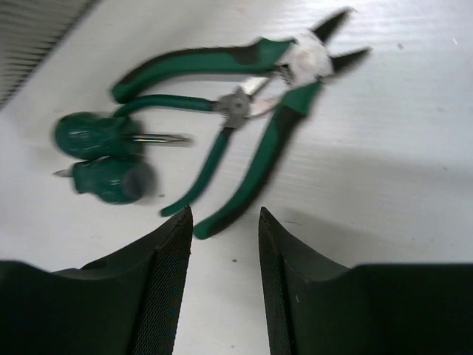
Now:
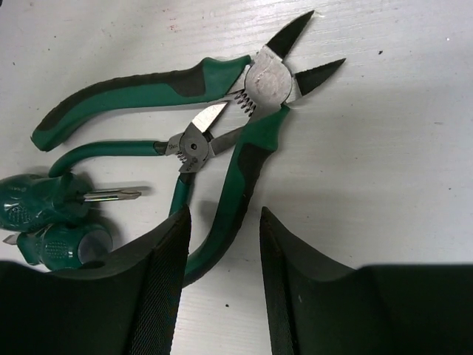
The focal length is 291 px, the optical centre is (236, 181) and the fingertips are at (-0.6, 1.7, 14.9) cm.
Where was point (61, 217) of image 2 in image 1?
[115, 150]
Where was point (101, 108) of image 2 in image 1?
[173, 69]
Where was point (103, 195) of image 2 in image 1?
[153, 137]
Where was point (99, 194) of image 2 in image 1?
[149, 136]
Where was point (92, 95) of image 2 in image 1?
[166, 59]
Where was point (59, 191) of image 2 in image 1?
[117, 129]
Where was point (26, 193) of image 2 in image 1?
[92, 125]
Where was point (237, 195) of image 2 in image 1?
[268, 151]
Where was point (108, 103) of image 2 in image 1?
[178, 66]
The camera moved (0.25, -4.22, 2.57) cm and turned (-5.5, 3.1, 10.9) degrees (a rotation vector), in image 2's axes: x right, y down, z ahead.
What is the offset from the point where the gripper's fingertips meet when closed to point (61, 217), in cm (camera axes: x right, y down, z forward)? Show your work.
Match in image 1: (115, 150)
Lens distortion: small
Corrected for the turn = (115, 150) rotated by (5.5, -3.1, -10.9) degrees = (88, 146)
Disparity in y = 146 - 217 = -71 px
Pixels from centre = 146 - 181 = -35 px
Depth = (focal length * move down - pixels from centre * move ahead) / disparity = (291 * (-4.22) - (-35) * 2.57) / (-71) = (-1228.02 - (-89.95)) / (-71) = -1138.07 / (-71) = 16.0 cm
Right of the camera = (x - centre x) * depth / focal length = (61 - 236) * 16.0 / 291 = -9.6 cm
Down from the camera = (y - centre y) * depth / focal length = (217 - 181) * 16.0 / 291 = 2.0 cm
Offset = (right, down, depth) - fingertips = (-9.6, 2.0, 16.0) - (-0.6, 1.7, 14.9) = (-9.0, 0.3, 1.1) cm
Between the fingers? no
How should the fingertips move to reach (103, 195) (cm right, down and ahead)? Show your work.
Match in image 1: (153, 137)
Lens distortion: small
Corrected for the turn = (153, 137) rotated by (5.5, -3.1, -10.9) degrees = (124, 126)
Disparity in y = 126 - 195 = -69 px
Pixels from centre = 126 - 181 = -55 px
Depth = (focal length * move down - pixels from centre * move ahead) / disparity = (291 * (-4.22) - (-55) * 2.57) / (-69) = (-1228.02 - (-141.35)) / (-69) = -1086.67 / (-69) = 15.7 cm
Right of the camera = (x - centre x) * depth / focal length = (103 - 236) * 15.7 / 291 = -7.2 cm
Down from the camera = (y - centre y) * depth / focal length = (195 - 181) * 15.7 / 291 = 0.8 cm
Offset = (right, down, depth) - fingertips = (-7.2, 0.8, 15.7) - (-0.6, 1.7, 14.9) = (-6.6, -0.9, 0.8) cm
Between the fingers? no
